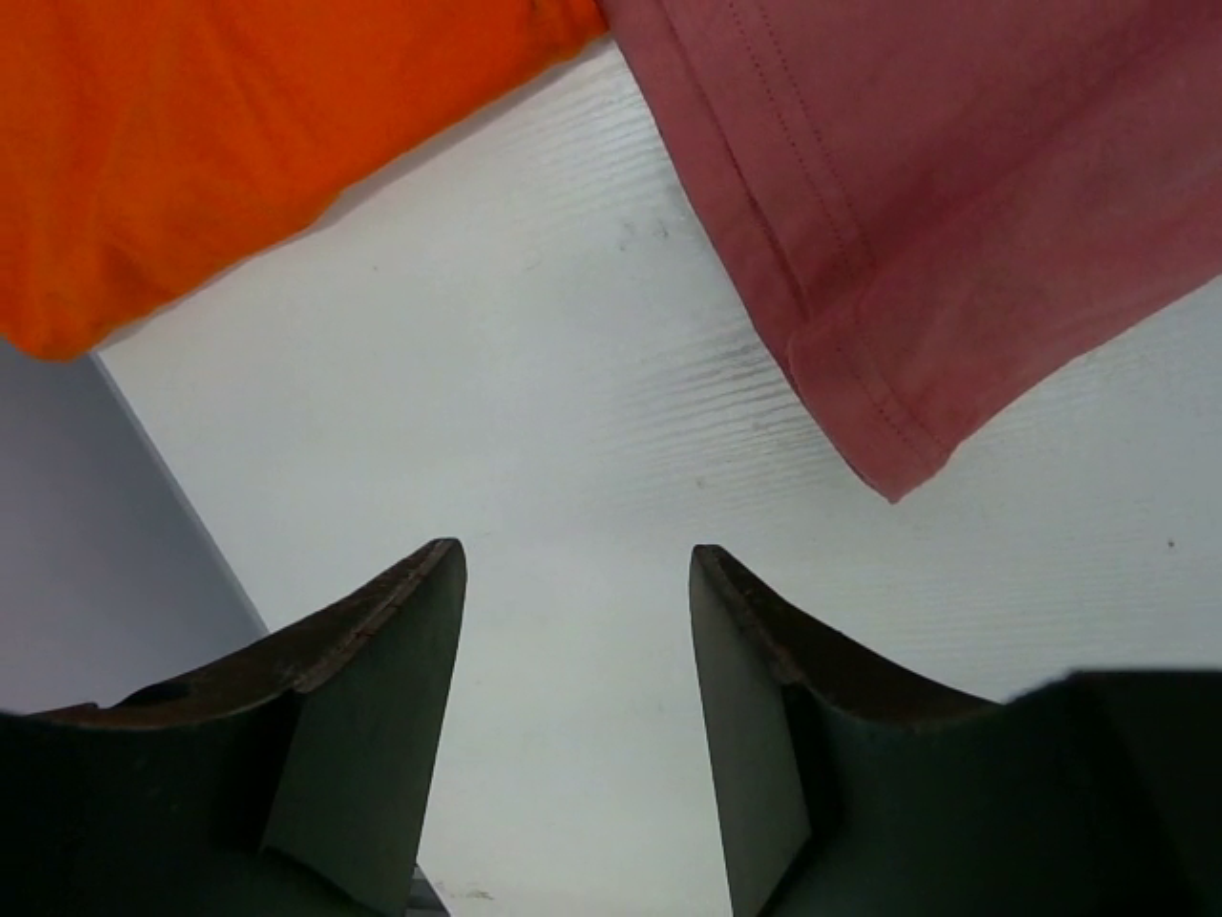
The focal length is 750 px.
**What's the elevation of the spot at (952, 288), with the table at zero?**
28 mm

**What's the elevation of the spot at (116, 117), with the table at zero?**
23 mm

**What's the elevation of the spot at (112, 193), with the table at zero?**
31 mm

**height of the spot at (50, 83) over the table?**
19 mm

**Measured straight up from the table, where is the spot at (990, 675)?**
0 mm

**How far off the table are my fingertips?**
97 mm

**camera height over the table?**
213 mm

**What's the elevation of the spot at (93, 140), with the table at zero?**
23 mm

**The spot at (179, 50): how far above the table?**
24 mm

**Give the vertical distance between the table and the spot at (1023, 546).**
0 mm

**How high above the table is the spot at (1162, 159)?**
23 mm

